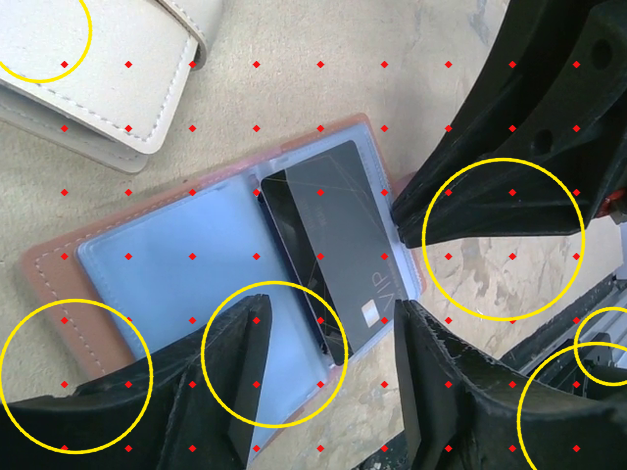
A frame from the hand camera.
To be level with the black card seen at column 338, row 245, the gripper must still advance 38 mm.
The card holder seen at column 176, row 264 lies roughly 53 mm from the fingertips.
